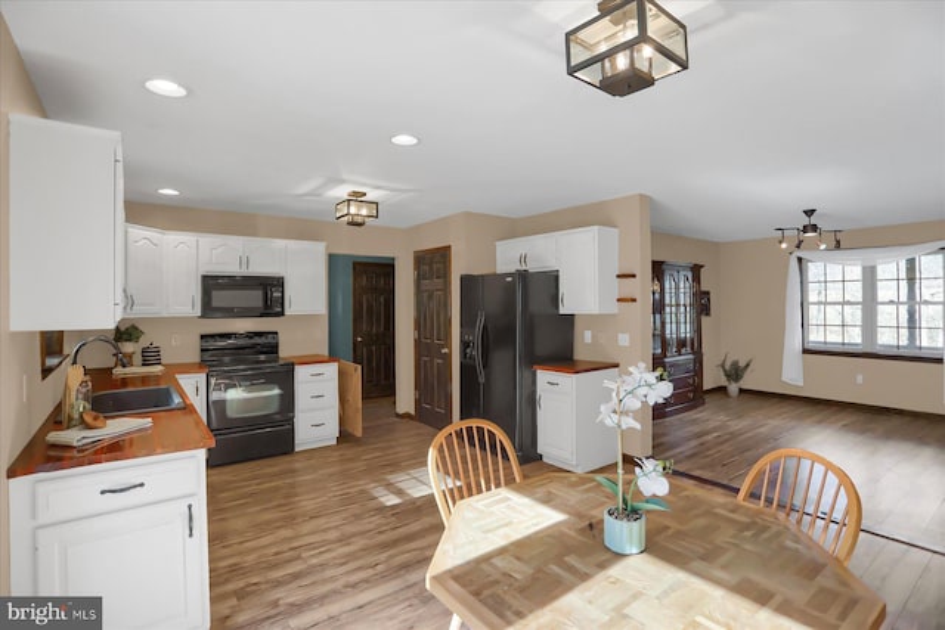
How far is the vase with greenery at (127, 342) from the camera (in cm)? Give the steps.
Opposite edges: (128, 323), (128, 357)
Real size ≈ 30.1 cm
Apparent size = 357 - 323 = 34 px
Focal length ≈ 480 px
Distance from the camera = focal length * real size / apparent size = 480 * 30.1 / 34 = 424.9 cm
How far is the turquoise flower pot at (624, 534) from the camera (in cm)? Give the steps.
Opposite edges: (625, 512), (625, 555)
Real size ≈ 12.7 cm
Apparent size = 555 - 512 = 43 px
Distance from the camera = focal length * real size / apparent size = 480 * 12.7 / 43 = 141.8 cm
